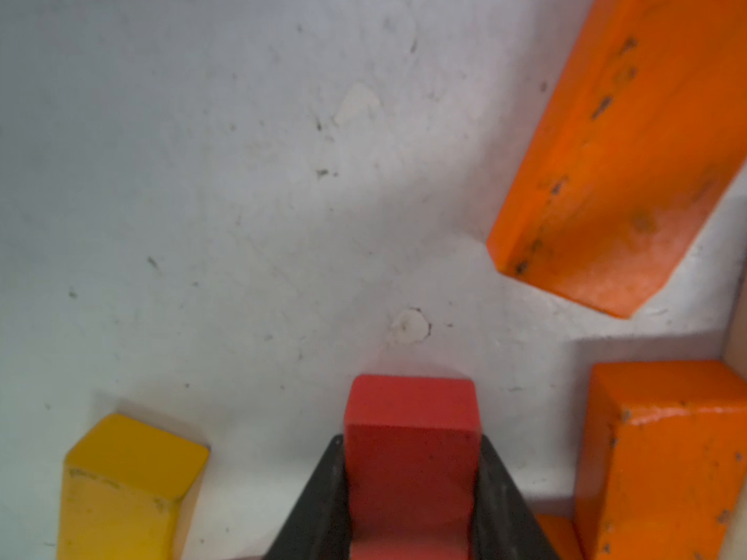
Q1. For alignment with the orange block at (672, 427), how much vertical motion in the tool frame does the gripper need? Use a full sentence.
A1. On the wrist cam picture, the orange block at (672, 427) is away from where the fingers aim, vertically, by 0.025 m up.

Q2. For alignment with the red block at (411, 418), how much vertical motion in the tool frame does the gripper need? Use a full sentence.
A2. On the wrist cam picture, the red block at (411, 418) is away from where the fingers aim, vertically, by 0.023 m up.

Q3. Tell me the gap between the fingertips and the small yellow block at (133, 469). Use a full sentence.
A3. The straight-line distance between the gripper tips and the small yellow block at (133, 469) is 0.068 m.

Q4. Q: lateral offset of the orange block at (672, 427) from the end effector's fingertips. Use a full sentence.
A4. Measured left/right from the fingertips, the orange block at (672, 427) sits 0.056 m right.

